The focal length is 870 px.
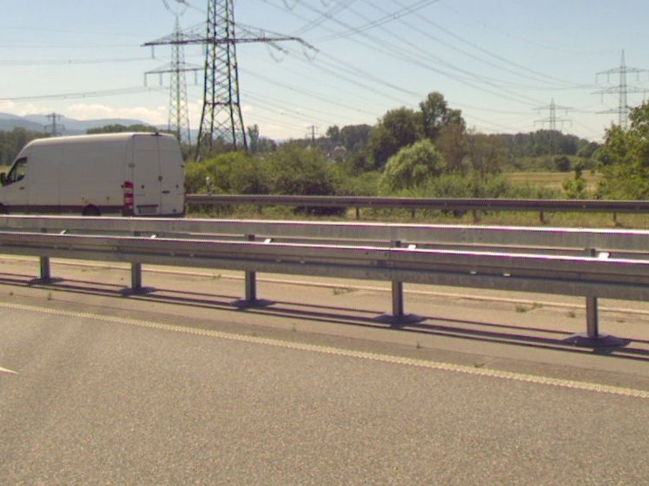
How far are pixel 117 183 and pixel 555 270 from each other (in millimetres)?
16198

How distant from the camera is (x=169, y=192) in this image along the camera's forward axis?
67.4ft

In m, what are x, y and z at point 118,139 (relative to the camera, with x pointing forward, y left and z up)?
(21.96, 5.23, 2.56)

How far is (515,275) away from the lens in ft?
24.6

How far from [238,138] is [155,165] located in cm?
212

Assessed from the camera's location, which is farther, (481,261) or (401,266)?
(401,266)

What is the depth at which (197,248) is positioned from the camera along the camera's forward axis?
989 centimetres

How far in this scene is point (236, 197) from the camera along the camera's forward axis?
21.2 meters

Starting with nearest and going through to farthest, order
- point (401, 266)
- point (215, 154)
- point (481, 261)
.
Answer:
point (481, 261), point (401, 266), point (215, 154)

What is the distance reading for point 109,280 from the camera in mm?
12295

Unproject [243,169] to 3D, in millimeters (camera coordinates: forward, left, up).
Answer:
(21505, 2011, 1783)

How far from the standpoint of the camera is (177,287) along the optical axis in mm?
11274

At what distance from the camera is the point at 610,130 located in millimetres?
43607

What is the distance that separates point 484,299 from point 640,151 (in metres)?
32.4

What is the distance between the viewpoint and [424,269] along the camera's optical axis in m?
8.08

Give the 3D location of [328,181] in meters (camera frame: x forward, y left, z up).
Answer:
(52.33, -0.24, 3.63)

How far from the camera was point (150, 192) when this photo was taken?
68.6ft

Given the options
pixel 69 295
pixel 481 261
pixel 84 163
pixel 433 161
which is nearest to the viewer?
pixel 481 261

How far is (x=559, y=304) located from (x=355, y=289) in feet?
8.35

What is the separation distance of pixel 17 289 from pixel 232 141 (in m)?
10.3

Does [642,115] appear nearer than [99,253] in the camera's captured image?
No

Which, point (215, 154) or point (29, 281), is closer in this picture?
point (29, 281)

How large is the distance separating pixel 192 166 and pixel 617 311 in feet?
43.3
